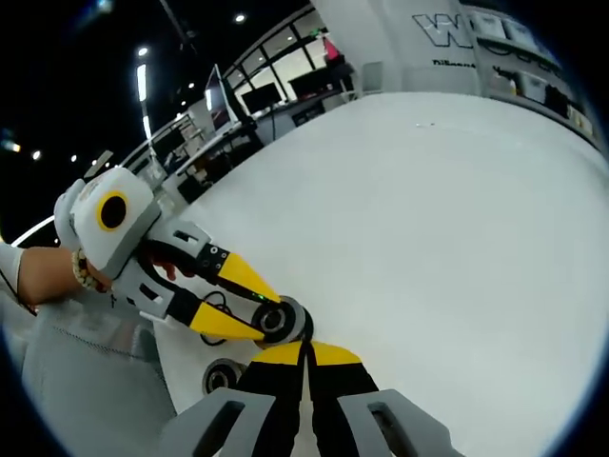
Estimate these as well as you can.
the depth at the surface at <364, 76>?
156.8cm

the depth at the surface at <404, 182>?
20.8cm

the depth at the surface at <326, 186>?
26.2cm

